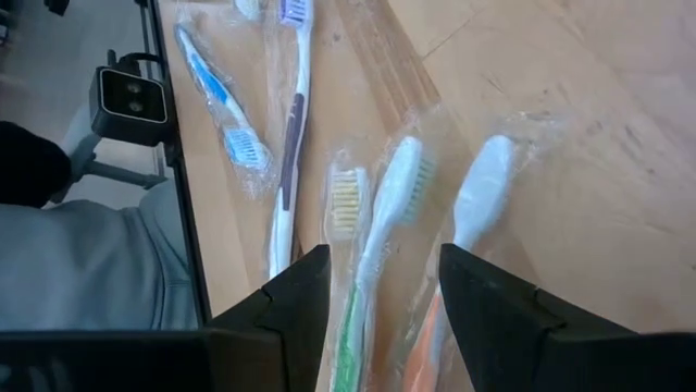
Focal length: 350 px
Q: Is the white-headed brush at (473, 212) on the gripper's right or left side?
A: Pretty sure it's right.
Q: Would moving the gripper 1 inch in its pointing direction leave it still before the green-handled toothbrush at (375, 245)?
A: Nope.
